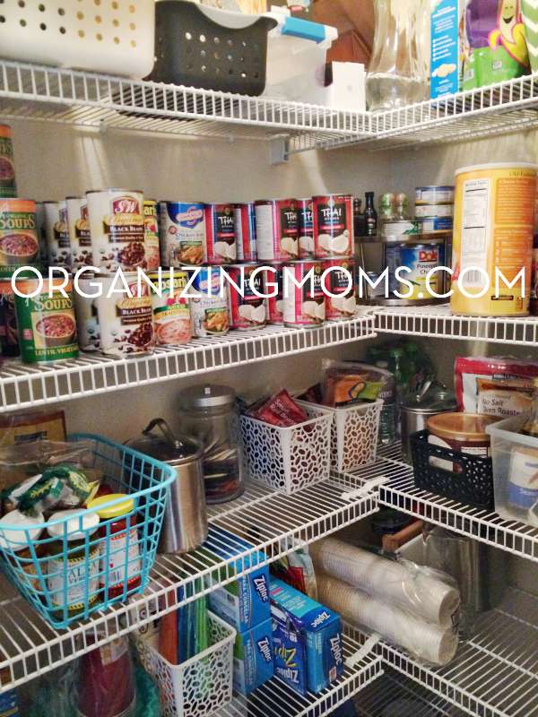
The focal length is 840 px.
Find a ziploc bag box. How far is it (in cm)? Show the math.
Pixel: (304, 640)
Opposite edges: (281, 580), (321, 689)
Span in the image = sqrt((321 - 281)**2 + (689 - 580)**2) = 116 px
Real span ~ 20.0 cm
Depth = focal length * real span / span in the image = 840 * 20.0 / 116 = 144.8 cm
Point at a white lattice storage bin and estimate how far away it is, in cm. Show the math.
Pixel: (289, 451)
Opposite edges: (244, 459), (330, 444)
Span in the image = sqrt((330 - 244)**2 + (459 - 444)**2) = 87 px
Real span ~ 15.9 cm
Depth = focal length * real span / span in the image = 840 * 15.9 / 87 = 153.5 cm
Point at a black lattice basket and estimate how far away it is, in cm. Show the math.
Pixel: (454, 480)
Opposite edges: (411, 450), (492, 496)
Span in the image = sqrt((492 - 411)**2 + (496 - 450)**2) = 93 px
Real span ~ 16.1 cm
Depth = focal length * real span / span in the image = 840 * 16.1 / 93 = 145.4 cm
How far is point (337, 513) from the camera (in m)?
1.47
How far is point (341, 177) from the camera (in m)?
1.78
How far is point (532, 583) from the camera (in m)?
1.70
